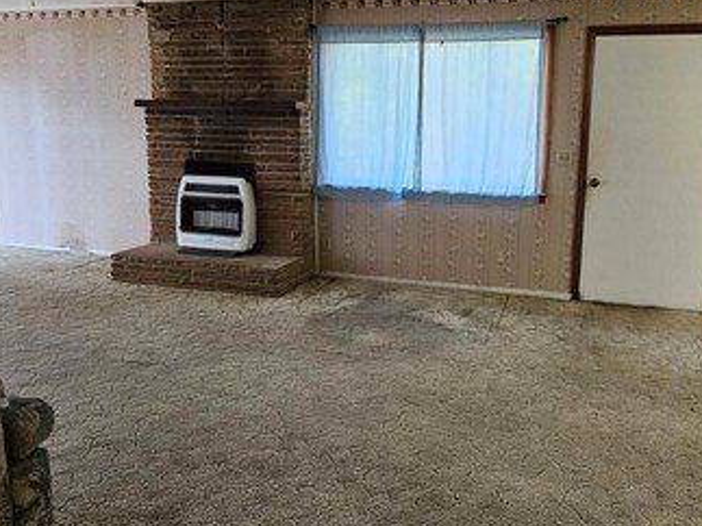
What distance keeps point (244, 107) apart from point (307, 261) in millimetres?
1389

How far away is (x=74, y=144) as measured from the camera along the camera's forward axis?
616 cm

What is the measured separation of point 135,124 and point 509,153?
349 centimetres

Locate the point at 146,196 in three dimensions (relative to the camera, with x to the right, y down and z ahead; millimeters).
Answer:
(-1882, -649, 5947)

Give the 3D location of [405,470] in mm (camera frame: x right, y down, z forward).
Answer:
(230, 814, 2496)

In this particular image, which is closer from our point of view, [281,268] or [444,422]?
[444,422]

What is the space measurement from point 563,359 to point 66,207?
509cm

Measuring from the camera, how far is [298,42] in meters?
4.94

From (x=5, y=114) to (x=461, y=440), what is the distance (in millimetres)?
5827

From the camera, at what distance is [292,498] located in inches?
92.6

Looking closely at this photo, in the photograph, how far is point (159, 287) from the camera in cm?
510

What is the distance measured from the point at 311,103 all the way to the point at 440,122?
43.4 inches

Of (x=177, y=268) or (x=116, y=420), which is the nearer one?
(x=116, y=420)

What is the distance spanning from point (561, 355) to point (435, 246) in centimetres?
165

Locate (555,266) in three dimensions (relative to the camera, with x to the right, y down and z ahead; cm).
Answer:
(160, 1, 464)

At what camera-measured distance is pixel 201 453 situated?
8.80 ft

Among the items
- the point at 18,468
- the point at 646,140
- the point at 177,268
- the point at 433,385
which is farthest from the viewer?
the point at 177,268

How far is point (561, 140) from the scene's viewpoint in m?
4.42

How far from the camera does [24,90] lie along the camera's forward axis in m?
6.24

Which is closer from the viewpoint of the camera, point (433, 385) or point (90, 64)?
point (433, 385)

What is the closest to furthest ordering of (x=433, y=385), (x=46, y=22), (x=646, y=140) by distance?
(x=433, y=385) → (x=646, y=140) → (x=46, y=22)

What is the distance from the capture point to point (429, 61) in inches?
181

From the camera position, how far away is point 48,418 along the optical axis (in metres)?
2.17
